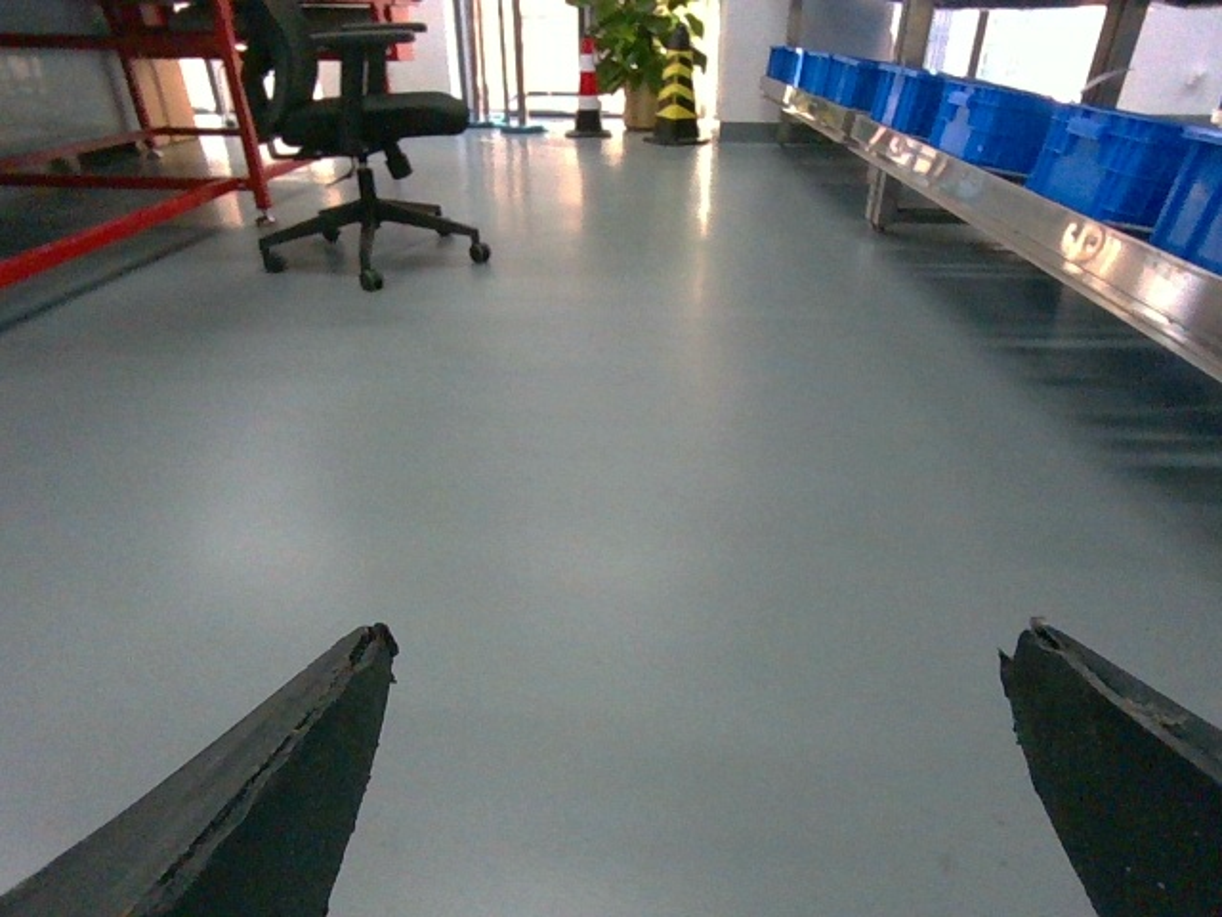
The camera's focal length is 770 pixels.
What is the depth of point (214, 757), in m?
0.076
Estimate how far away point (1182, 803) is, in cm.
7.1
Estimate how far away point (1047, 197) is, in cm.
142.1
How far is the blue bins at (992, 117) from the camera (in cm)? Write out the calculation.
Actual size ≈ 17.8 cm
Opposite edges: (976, 165), (1003, 86)
Apparent size = √((1003 - 976)² + (165 - 86)²) = 83 px
Distance from the camera = focal length · actual size / apparent size = 770 · 17.8 / 83 = 165.1 cm
